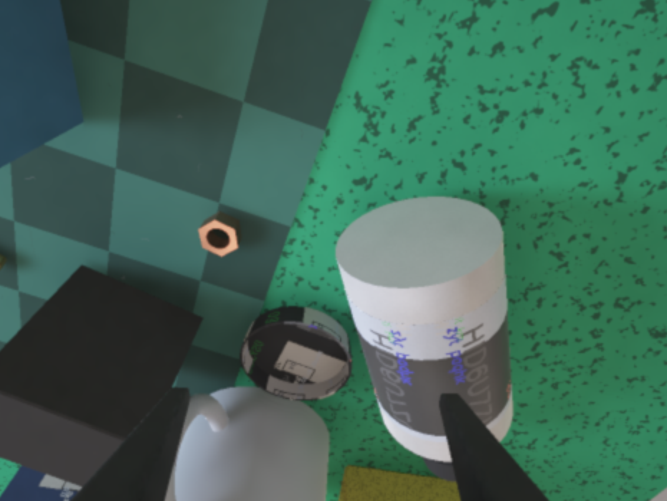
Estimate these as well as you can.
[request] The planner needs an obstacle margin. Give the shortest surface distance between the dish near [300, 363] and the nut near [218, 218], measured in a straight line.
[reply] Approx. 4.1 cm.
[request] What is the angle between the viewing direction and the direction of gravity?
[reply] Approx. 34 degrees.
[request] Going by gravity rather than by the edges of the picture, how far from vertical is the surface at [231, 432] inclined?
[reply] Approx. 1 degree.
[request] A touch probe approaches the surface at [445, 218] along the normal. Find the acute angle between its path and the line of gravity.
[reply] Approx. 90 degrees.
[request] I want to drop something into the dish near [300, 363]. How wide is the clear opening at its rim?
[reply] Approx. 5.5 cm.
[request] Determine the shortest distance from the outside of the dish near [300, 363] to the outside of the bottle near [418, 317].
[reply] Approx. 1.4 cm.
